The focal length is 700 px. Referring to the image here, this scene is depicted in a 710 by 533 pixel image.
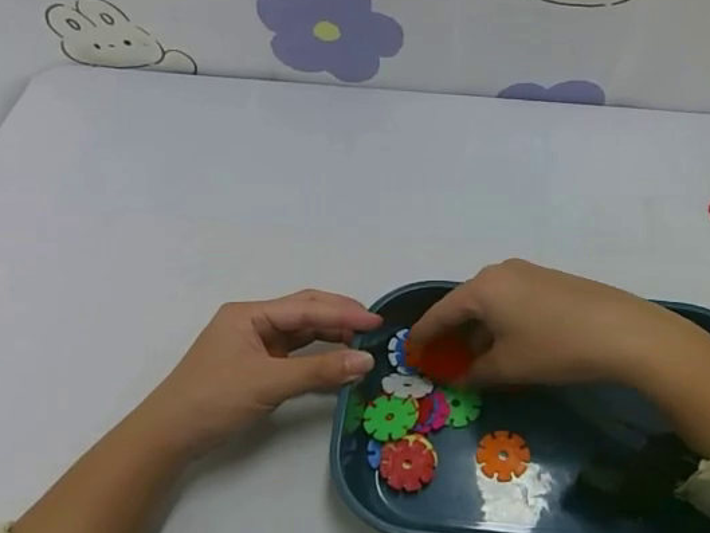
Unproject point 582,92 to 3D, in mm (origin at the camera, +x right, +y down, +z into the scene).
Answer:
(201, -171, 586)

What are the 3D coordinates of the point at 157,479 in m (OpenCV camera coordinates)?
(-0.102, 0.124, 0.397)

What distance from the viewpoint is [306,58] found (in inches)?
23.92

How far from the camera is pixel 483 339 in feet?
1.36

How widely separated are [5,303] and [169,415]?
22.8cm

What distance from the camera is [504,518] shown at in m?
0.41

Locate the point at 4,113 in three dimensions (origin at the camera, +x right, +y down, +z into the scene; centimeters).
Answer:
(-29.1, -14.5, 62.8)

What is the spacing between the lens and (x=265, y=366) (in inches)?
15.59

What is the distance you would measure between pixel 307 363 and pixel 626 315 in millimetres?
174

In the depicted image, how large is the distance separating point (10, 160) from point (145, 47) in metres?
0.15

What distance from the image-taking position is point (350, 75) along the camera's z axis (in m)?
0.62

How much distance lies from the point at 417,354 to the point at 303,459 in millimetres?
98

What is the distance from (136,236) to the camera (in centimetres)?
58.5

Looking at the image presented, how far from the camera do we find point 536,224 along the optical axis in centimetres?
53.5

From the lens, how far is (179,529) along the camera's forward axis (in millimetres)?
427

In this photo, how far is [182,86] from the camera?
2.126 ft
